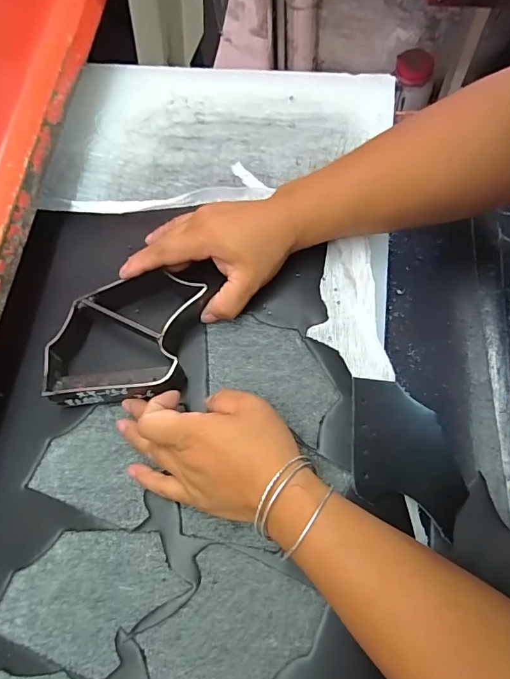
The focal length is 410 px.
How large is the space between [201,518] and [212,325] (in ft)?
0.559

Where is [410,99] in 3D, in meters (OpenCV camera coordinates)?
(0.605, -0.895, 1.738)

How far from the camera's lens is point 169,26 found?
2.067 ft

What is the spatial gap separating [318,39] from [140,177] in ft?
5.507

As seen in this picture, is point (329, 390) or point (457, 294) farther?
point (457, 294)

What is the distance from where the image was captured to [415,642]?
19.8cm

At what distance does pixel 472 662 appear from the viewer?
0.187 meters

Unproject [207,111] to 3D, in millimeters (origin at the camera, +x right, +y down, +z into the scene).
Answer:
(-51, -243, 512)

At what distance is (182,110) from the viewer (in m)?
0.515

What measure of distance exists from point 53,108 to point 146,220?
0.119 metres

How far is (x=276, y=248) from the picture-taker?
0.368 meters

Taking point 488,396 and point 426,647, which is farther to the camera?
point 488,396

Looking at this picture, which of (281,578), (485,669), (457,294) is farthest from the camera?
(457,294)

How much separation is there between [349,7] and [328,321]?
176.3 centimetres

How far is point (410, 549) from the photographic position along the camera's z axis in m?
0.235

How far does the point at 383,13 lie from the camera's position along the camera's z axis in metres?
1.680

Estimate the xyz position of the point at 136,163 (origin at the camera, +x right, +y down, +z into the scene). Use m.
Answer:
(-0.123, -0.177, 0.482)

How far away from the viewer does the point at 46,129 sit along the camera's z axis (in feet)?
1.374

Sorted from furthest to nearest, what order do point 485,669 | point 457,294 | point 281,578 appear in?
point 457,294, point 281,578, point 485,669

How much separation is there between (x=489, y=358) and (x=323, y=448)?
0.601ft

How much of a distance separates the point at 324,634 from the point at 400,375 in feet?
0.765

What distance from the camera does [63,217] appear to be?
45.7 centimetres

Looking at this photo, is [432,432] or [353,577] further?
[432,432]
